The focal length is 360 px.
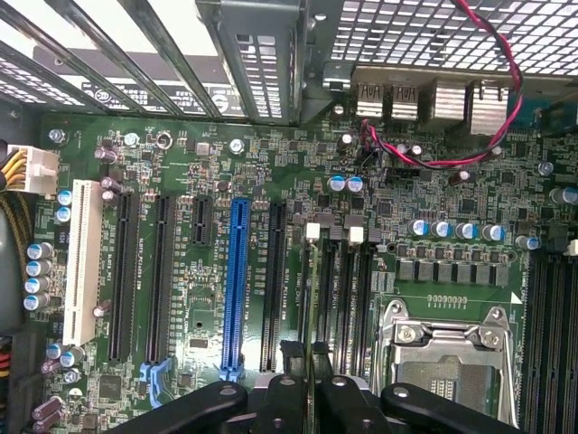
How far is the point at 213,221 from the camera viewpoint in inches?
7.69

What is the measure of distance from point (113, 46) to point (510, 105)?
0.186 meters

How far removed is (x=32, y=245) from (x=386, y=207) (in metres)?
0.192

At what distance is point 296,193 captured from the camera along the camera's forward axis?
195mm

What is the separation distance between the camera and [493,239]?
0.188 meters

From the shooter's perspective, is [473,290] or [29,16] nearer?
[29,16]

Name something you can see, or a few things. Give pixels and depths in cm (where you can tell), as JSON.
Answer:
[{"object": "CPU socket", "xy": [446, 352], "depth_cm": 18.7}, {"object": "ram", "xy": [312, 298]}, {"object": "white latch", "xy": [312, 231], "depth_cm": 17.7}]

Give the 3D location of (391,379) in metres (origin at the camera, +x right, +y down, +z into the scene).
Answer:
(0.055, 0.085, 0.190)

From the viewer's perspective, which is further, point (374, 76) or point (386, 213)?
point (386, 213)

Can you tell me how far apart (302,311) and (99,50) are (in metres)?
0.149

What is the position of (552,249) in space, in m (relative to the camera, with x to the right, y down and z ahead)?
(0.135, 0.014, 0.180)

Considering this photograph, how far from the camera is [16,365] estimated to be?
175 mm

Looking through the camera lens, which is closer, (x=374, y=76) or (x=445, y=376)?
(x=374, y=76)

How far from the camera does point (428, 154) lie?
0.194 meters

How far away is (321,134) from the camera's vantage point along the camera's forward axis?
196 mm

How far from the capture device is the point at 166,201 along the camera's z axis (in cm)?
19.1

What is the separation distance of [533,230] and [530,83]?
79 millimetres

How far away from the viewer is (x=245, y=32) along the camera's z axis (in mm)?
99
